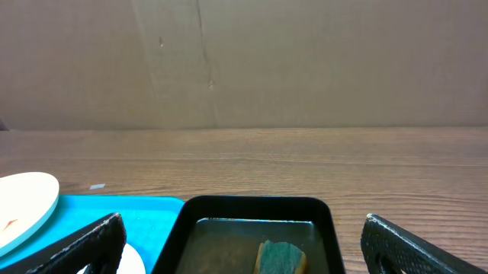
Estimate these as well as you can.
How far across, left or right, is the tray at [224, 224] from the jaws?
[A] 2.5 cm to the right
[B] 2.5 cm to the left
[B] 2.5 cm to the left
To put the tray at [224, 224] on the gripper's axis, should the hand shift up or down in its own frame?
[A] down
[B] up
[A] down
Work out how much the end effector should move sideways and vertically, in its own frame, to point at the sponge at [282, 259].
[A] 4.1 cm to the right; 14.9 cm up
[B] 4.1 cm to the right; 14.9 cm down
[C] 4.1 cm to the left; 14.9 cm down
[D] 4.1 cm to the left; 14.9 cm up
[B] 4.1 cm to the right; 14.9 cm down
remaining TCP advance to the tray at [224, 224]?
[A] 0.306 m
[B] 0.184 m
[B] 0.184 m
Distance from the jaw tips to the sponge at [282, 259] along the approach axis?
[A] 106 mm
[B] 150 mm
[A] 106 mm
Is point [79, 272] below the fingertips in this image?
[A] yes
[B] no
[A] yes
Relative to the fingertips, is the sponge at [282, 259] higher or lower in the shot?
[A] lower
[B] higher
[A] lower
